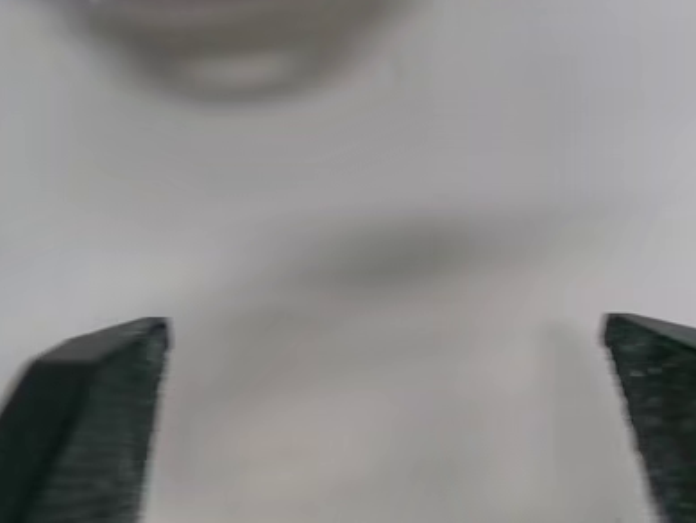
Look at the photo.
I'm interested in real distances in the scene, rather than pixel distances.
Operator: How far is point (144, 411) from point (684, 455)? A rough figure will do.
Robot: 0.07 metres
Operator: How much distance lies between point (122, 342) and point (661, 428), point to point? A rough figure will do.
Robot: 0.07 metres
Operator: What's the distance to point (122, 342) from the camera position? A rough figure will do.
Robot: 0.08 metres
